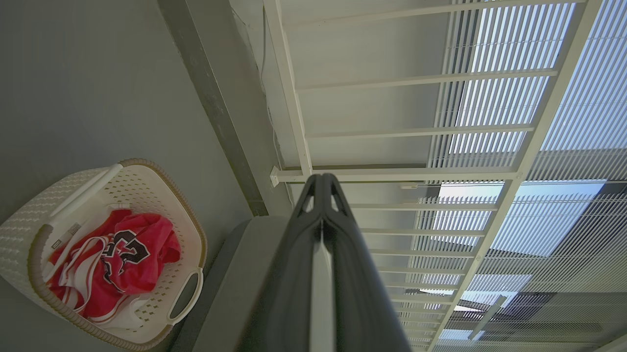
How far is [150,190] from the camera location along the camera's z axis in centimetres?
42.7

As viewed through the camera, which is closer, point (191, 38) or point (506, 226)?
point (191, 38)

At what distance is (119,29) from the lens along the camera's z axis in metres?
0.459

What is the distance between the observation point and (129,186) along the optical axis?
417 mm

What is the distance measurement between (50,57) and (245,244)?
57.4 centimetres

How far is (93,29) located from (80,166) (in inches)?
9.94

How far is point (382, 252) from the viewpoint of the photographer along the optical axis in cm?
135.0

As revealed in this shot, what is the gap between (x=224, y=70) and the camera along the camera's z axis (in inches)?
27.80

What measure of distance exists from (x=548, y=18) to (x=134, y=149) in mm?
1201

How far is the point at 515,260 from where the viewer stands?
141.3 cm

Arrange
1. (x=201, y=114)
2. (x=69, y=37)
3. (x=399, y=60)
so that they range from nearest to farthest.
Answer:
(x=69, y=37) → (x=201, y=114) → (x=399, y=60)

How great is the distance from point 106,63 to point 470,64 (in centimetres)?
101.7

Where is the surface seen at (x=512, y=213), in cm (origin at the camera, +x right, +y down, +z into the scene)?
(105.0, 23.8, 122.0)

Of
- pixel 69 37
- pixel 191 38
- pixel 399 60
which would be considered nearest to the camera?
pixel 69 37

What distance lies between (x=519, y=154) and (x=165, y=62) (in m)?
1.188

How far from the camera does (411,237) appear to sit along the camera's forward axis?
4.207 feet

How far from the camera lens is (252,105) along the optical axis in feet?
2.892

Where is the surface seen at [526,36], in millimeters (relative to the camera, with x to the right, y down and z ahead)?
(688, -424, 729)

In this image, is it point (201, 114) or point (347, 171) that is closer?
point (201, 114)

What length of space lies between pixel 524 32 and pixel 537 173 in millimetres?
739

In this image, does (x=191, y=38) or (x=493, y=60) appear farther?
(x=493, y=60)

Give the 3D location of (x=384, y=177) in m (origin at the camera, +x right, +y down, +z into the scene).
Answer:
(0.296, 0.036, 0.979)

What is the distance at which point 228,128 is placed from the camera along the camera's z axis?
2.482ft
